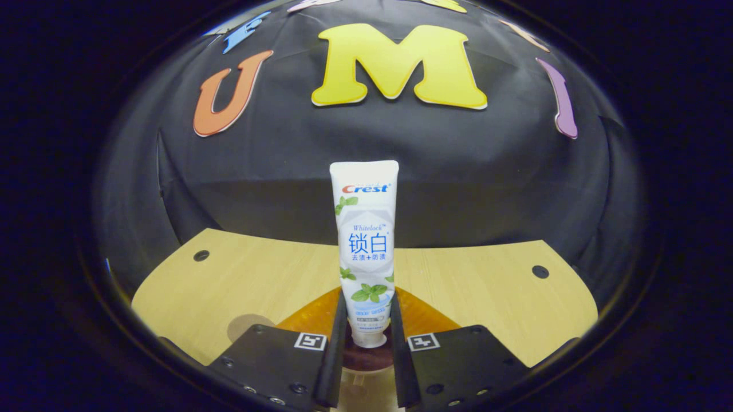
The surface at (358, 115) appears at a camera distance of 29.7 centimetres.
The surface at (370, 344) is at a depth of 12.3 centimetres.
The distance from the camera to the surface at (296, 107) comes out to 30.7 centimetres.
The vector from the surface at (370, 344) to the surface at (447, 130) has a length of 37.0 centimetres.
